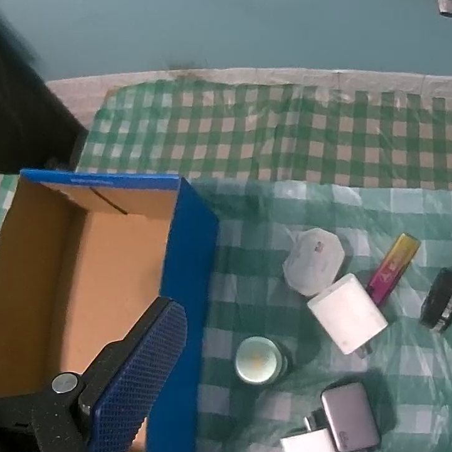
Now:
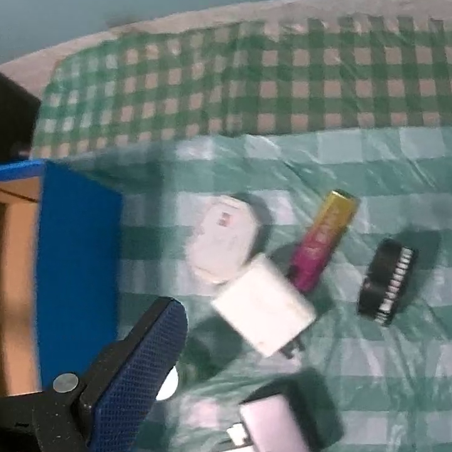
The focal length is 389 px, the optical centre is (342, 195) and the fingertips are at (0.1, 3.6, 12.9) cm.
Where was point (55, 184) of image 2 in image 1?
[182, 198]
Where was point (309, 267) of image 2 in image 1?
[382, 288]
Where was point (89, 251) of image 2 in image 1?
[196, 260]
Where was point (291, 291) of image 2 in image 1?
[371, 305]
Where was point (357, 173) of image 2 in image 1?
[418, 222]
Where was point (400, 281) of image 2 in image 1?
out of view
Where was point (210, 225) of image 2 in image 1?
[306, 250]
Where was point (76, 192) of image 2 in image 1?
[194, 209]
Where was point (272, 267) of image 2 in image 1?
[358, 285]
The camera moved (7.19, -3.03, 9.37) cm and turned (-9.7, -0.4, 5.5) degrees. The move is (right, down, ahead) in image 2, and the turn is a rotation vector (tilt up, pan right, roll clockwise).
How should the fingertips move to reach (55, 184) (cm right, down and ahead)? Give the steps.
In image 1: (182, 198)
Lens distortion: too large to triangulate
Estimated depth ≈ 22.6 cm
Right of the camera ≈ -20.9 cm
Down from the camera ≈ -0.8 cm
From the fingertips = (right, down, depth) - fingertips = (-20.9, -0.8, 22.6) - (0.1, 3.6, 12.9) = (-21.0, -4.4, 9.7) cm
Between the fingers? no
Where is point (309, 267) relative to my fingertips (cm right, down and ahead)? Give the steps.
In image 1: (382, 288)
Lens distortion: small
With the camera's turn undone = (382, 288) rotated by (9.7, 0.4, -5.5) degrees = (389, 216)
Parallax in x = 389 - 309 = 80 px
Pixels from centre = 389 - 342 = 47 px
Depth = (focal length × move right - pixels from centre × move ahead) / parallax = (389 × 7.19 - 47 × 9.37) / 80 = (2796.91 - 440.39) / 80 = 2356.52 / 80 = 29.5 cm
Right of the camera = (x - centre x) × depth / focal length = (309 - 342) × 29.5 / 389 = -2.5 cm
Down from the camera = (y - centre y) × depth / focal length = (267 - 195) × 29.5 / 389 = 5.5 cm
From the fingertips = (right, down, depth) - fingertips = (-2.5, 5.5, 29.5) - (0.1, 3.6, 12.9) = (-2.6, 1.9, 16.6) cm
Between the fingers? no
